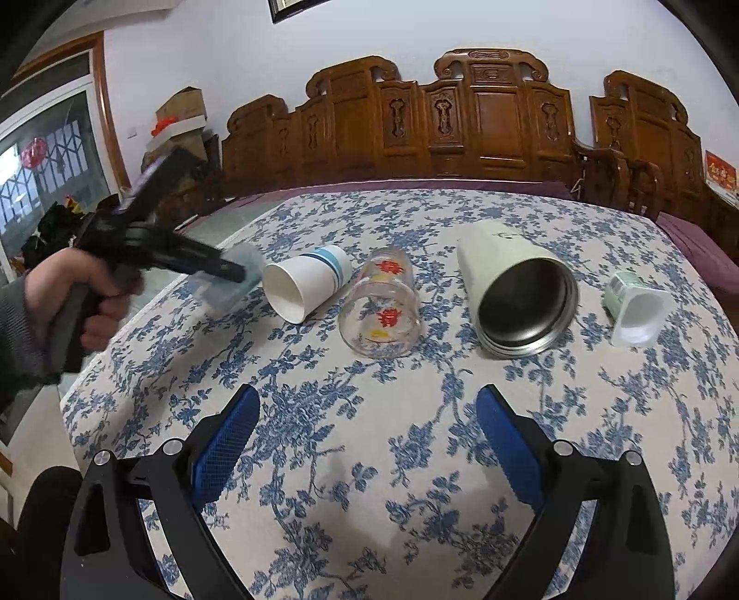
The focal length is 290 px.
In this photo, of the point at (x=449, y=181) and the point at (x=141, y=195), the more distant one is the point at (x=449, y=181).
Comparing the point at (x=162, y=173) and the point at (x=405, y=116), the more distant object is the point at (x=405, y=116).
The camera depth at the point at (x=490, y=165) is 103.9cm.
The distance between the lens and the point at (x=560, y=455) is 6.3cm.
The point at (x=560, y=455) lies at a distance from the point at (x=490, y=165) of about 127.9cm.
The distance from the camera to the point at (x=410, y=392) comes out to 21.1cm.
